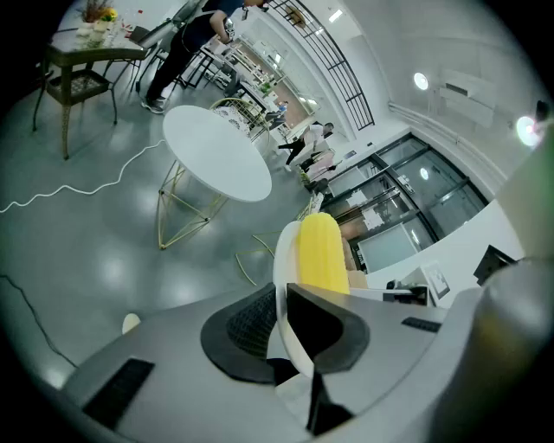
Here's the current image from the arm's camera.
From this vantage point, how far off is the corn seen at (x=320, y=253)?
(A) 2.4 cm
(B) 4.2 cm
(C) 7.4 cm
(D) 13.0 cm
D
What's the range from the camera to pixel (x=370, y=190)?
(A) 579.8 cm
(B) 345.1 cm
B
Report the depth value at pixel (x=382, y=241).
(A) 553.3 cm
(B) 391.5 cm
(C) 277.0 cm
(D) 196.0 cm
C
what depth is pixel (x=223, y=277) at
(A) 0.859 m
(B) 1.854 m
A
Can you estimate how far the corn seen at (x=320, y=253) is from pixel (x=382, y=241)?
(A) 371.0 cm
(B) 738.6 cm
A
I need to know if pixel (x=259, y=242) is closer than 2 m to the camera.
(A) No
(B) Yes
B
